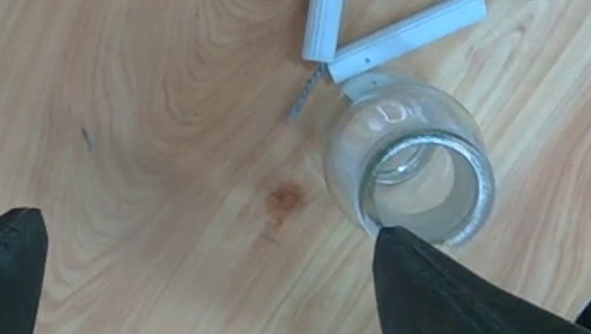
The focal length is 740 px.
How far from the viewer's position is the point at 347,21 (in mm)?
256

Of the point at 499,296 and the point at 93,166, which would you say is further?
the point at 93,166

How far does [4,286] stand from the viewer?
0.392 ft

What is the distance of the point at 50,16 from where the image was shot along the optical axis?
0.823 feet

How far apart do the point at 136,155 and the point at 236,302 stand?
0.07 metres

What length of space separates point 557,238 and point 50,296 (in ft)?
0.62

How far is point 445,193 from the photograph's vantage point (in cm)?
19.3

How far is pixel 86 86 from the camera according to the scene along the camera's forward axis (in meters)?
0.26

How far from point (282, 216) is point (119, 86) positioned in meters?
0.07

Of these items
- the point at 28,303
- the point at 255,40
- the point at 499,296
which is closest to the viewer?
the point at 499,296

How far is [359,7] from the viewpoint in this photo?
0.26m

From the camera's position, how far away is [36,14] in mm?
250

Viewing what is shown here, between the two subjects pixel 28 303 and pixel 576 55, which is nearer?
pixel 28 303

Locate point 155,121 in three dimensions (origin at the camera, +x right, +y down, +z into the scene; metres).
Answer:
(-0.051, -0.016, 0.262)

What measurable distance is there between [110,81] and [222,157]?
0.158 ft

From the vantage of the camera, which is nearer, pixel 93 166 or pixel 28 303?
pixel 28 303

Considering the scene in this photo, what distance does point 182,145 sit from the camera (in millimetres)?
265

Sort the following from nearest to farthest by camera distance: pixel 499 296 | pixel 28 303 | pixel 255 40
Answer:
pixel 499 296 → pixel 28 303 → pixel 255 40

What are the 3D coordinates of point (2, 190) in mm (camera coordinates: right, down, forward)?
(-109, 9, 266)

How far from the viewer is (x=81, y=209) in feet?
0.88

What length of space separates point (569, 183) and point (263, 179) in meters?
0.11

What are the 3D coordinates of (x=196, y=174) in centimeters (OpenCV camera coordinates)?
(-3.7, 0.3, 26.8)
